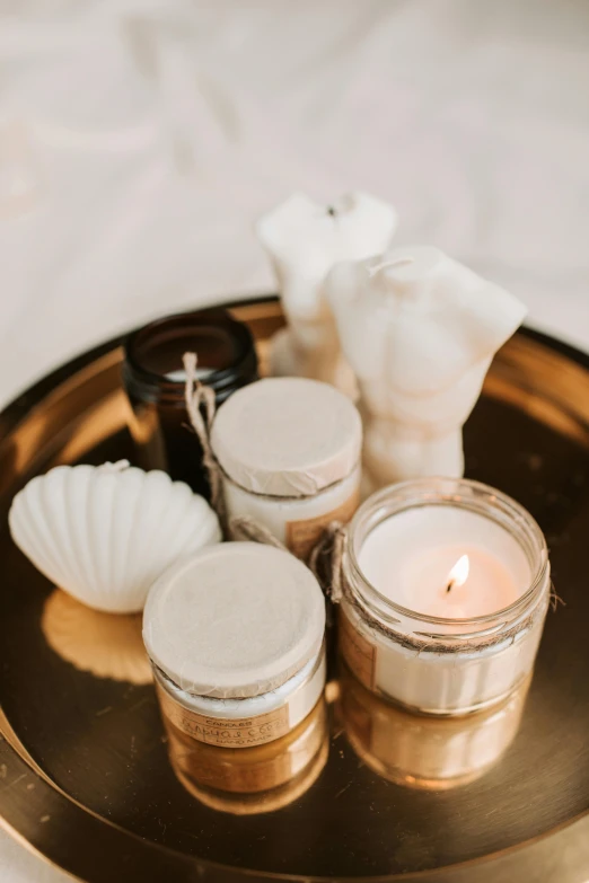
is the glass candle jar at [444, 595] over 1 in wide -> Yep.
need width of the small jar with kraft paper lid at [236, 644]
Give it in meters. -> About 0.060 m across.
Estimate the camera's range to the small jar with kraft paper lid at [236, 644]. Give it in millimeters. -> 460 mm, roughly.
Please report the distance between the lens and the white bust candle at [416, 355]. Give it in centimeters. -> Close to 49.2 cm.
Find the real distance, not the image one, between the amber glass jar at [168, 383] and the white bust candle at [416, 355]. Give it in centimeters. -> Looks like 9.9 cm.
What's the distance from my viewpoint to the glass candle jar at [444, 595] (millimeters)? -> Roughly 491 mm from the viewpoint.
